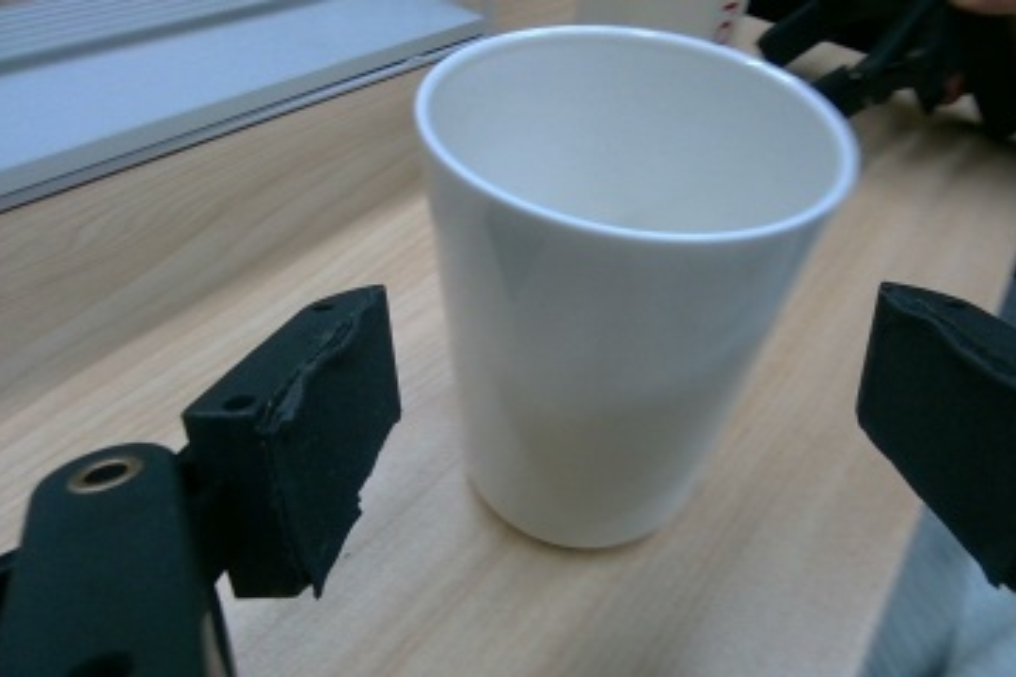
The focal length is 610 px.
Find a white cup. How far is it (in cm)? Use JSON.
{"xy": [642, 162], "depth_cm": 14.2}
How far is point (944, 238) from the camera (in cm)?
27.4
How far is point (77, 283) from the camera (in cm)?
20.4
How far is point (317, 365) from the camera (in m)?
0.08
